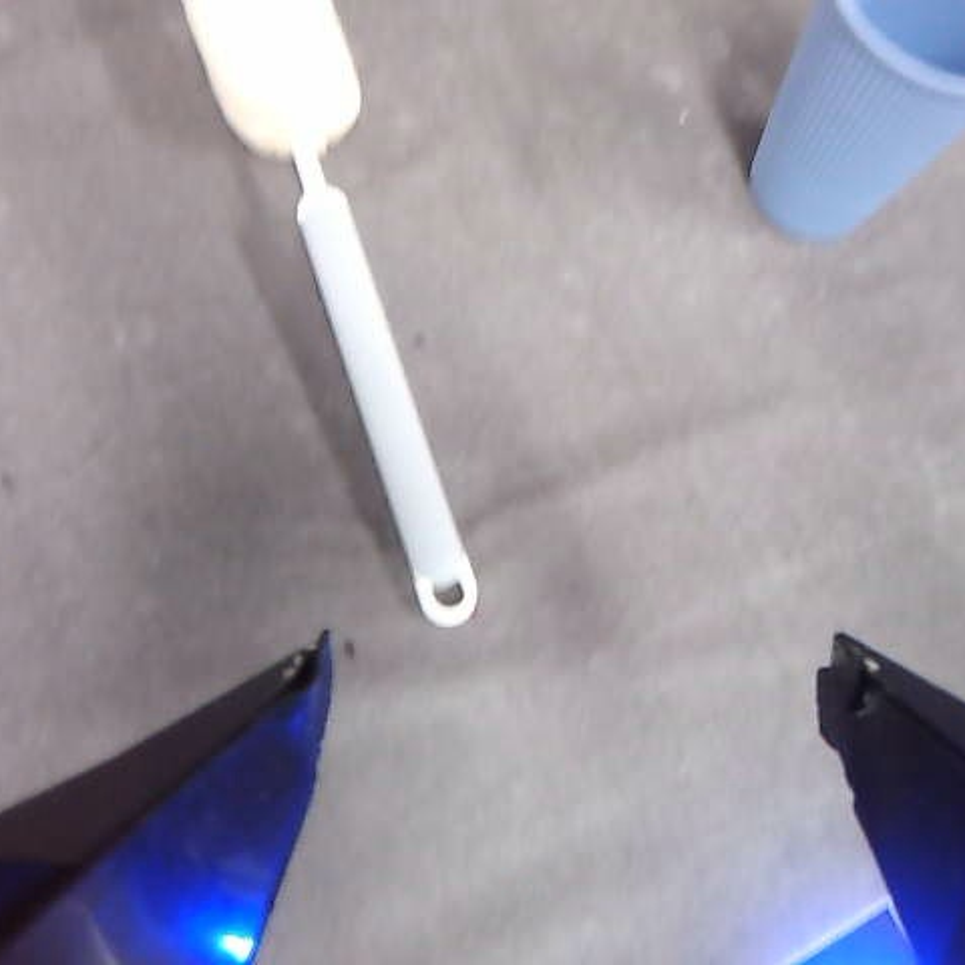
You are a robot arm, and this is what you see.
Which of the two gets the smaller horizontal pixel coordinate, the brush at (354, 342) or the cup at (887, 111)?

The brush.

After a horizontal flip of the picture, would the brush at (354, 342) sit further to the right or left than the cup at (887, 111)?

Right.

